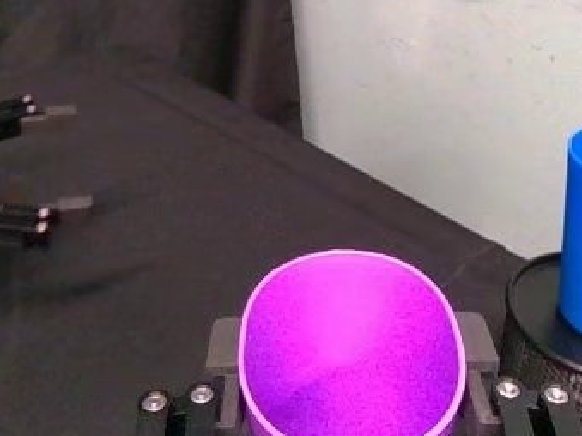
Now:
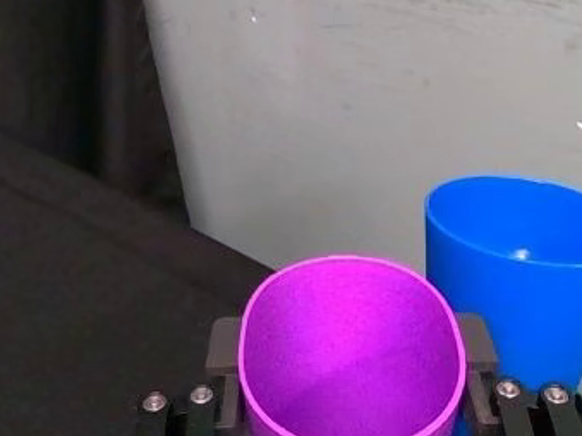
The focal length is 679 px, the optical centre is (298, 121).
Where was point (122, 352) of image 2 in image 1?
[292, 244]
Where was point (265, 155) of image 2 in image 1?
[384, 114]
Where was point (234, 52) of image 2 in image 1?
[367, 17]
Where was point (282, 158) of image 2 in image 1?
[400, 118]
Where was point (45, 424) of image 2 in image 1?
[237, 286]
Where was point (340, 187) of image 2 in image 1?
[454, 150]
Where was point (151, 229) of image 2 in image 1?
[306, 155]
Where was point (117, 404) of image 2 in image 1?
hidden
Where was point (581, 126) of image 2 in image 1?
out of view
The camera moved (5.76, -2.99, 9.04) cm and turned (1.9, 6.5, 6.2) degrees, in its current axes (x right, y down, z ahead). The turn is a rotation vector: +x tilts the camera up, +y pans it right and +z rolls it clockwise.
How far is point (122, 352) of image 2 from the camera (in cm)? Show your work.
Match in image 1: (292, 244)
Lens distortion: small
Without the rotation = (292, 244) rotated by (-1.9, -6.5, -6.2) degrees = (229, 272)
Disparity in x = 229 - 122 = 107 px
Pixels from centre = 229 - 298 = -69 px
Depth = (focal length × move right - pixels from centre × move ahead) / disparity = (679 × 5.76 - (-69) × 9.04) / 107 = (3911.04 - (-623.76)) / 107 = 4534.8 / 107 = 42.4 cm
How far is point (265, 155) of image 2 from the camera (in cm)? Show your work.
Match in image 1: (384, 114)
Lens distortion: small
Without the rotation = (384, 114) rotated by (-1.9, -6.5, -6.2) degrees = (307, 131)
Disparity in x = 307 - 265 = 42 px
Pixels from centre = 307 - 298 = 9 px
Depth = (focal length × move right - pixels from centre × move ahead) / disparity = (679 × 5.76 - 9 × 9.04) / 42 = (3911.04 - 81.36) / 42 = 3829.68 / 42 = 91.2 cm
